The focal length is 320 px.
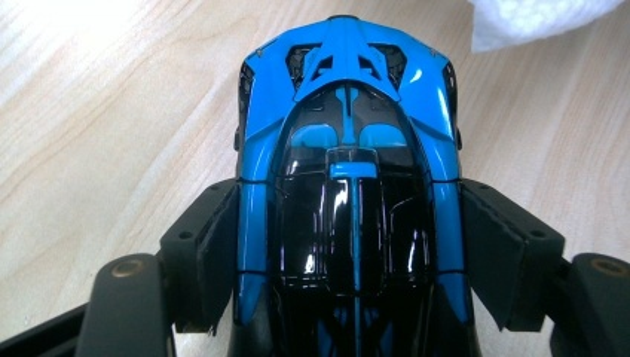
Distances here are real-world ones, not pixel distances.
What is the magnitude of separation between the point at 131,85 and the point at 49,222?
0.057m

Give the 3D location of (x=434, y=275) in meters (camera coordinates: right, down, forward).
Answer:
(0.027, 0.022, 0.073)

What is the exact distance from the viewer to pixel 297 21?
13.2 centimetres

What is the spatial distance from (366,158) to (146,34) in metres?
0.109

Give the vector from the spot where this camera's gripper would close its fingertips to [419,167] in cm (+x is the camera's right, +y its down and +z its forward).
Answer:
(1.6, -1.0, -3.4)

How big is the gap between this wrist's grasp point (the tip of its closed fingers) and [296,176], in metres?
0.039

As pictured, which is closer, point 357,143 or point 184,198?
point 357,143

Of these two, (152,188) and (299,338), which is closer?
(299,338)

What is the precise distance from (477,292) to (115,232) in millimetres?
113

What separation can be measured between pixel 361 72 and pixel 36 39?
0.132 m

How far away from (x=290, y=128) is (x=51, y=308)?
0.325ft

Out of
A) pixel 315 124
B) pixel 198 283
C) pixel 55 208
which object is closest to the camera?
pixel 198 283

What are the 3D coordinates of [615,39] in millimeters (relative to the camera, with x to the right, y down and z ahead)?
(125, -58, 134)

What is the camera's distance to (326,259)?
2.75 inches

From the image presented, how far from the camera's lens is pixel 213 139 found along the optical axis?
119 mm

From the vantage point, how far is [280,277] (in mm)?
72

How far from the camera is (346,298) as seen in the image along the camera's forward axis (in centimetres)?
6.8

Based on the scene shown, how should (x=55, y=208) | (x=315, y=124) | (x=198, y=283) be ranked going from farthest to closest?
(x=55, y=208), (x=315, y=124), (x=198, y=283)

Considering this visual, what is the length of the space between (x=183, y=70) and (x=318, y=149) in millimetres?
77

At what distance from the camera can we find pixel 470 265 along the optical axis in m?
0.078

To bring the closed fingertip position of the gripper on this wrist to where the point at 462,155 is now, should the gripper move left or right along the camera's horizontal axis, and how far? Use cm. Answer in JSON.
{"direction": "right", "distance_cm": 4.5}

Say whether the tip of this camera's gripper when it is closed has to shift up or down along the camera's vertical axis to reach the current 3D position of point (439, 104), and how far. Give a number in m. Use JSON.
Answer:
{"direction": "up", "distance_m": 0.027}

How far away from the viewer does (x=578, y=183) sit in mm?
119

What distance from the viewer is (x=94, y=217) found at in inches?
4.38

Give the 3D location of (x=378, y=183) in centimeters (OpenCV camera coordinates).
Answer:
(1.4, 0.1, 7.4)

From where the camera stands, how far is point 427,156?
0.083m
